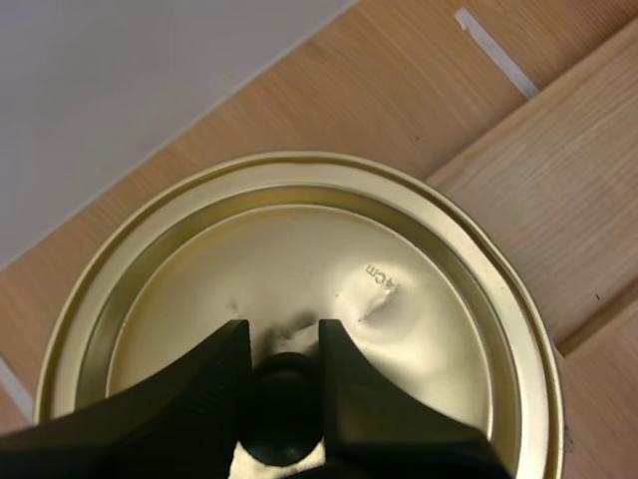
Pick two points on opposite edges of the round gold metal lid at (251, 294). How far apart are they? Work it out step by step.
True size ≈ 15.6 cm
Edges: (82, 274), (544, 330)
Size in the image = √((544 − 82)² + (330 − 274)²) = 465 px
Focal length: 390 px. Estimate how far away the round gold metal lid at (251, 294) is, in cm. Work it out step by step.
Depth = focal length × true size / size in the image = 390 × 15.6 / 465 = 13.1 cm
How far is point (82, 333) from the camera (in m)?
0.132
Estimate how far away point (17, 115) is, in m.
0.304
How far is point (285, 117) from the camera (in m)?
0.301
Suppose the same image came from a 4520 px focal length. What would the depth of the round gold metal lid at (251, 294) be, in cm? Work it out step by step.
Depth = focal length × true size / size in the image = 4520 × 15.6 / 465 = 151.6 cm
